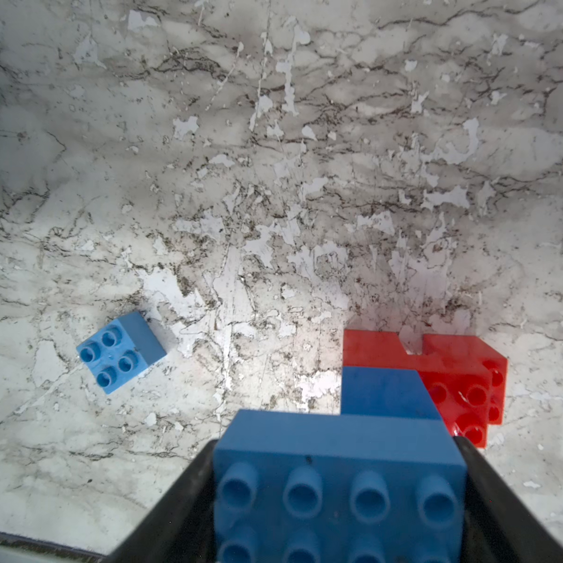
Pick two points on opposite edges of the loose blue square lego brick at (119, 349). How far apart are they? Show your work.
Real size ≈ 3.1 cm
Opposite edges: (104, 327), (137, 375)
Apparent size = √((137 − 104)² + (375 − 327)²) = 58 px
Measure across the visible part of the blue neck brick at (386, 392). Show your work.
Real size ≈ 3.0 cm
Opposite edges: (341, 390), (429, 395)
Apparent size = √((429 − 341)² + (395 − 390)²) = 88 px
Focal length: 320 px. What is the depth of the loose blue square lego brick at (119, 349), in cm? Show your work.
Distance = focal length × real size / apparent size = 320 × 3.1 / 58 = 17.1 cm
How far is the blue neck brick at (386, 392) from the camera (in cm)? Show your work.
Distance = focal length × real size / apparent size = 320 × 3.0 / 88 = 10.9 cm
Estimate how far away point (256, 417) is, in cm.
7.8
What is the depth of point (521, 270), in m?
0.175
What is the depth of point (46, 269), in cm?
19.7
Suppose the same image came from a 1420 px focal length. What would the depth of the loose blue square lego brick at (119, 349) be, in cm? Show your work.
Distance = focal length × real size / apparent size = 1420 × 3.1 / 58 = 75.9 cm
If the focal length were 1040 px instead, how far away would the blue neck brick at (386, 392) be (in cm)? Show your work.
Distance = focal length × real size / apparent size = 1040 × 3.0 / 88 = 35.5 cm
